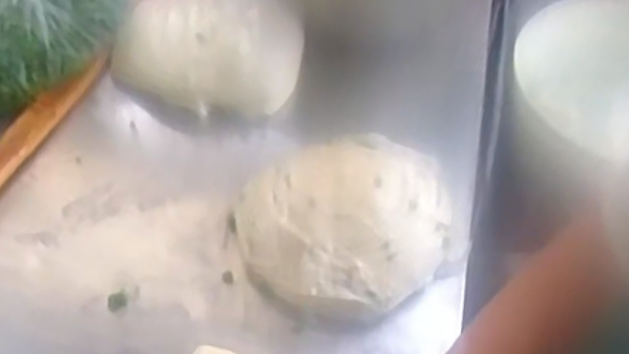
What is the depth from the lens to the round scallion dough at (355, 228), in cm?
65.7
